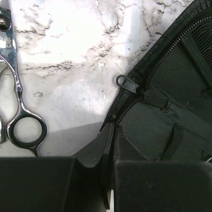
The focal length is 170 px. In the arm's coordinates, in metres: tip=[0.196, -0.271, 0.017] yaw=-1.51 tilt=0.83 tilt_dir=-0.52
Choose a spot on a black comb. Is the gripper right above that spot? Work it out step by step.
Black comb: pixel (210, 55)
Where the gripper would land: (110, 128)
Offset right in the picture ≈ 0.096 m
Offset up in the picture ≈ 0.064 m
Picture right, in the arm's axes = (cos(yaw), sin(yaw)) = (cos(-1.51), sin(-1.51)) = (0.061, -0.998)
Picture up, in the arm's axes = (-sin(yaw), cos(yaw)) = (0.998, 0.061)
Move = offset right · picture right + offset up · picture up = 0.096 · (0.061, -0.998) + 0.064 · (0.998, 0.061) = (0.070, -0.092) m
New position = tip + move = (0.196, -0.271) + (0.070, -0.092) = (0.266, -0.363) m
Length of the move = √(0.070² + (-0.092)²) = 0.116 m
Lined up (within 0.02 m)? 0.116 ≥ 0.02, so no
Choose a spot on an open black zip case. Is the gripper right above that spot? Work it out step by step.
Open black zip case: pixel (177, 115)
Where the gripper would land: (110, 128)
Offset right in the picture ≈ 0.078 m
Offset up in the picture ≈ 0.003 m
Picture right, in the arm's axes = (cos(yaw), sin(yaw)) = (cos(-1.51), sin(-1.51)) = (0.061, -0.998)
Picture up, in the arm's axes = (-sin(yaw), cos(yaw)) = (0.998, 0.061)
Move = offset right · picture right + offset up · picture up = 0.078 · (0.061, -0.998) + 0.003 · (0.998, 0.061) = (0.008, -0.078) m
New position = tip + move = (0.196, -0.271) + (0.008, -0.078) = (0.204, -0.349) m
Length of the move = √(0.008² + (-0.078)²) = 0.078 m
Lined up (within 0.02 m)? 0.078 ≥ 0.02, so no
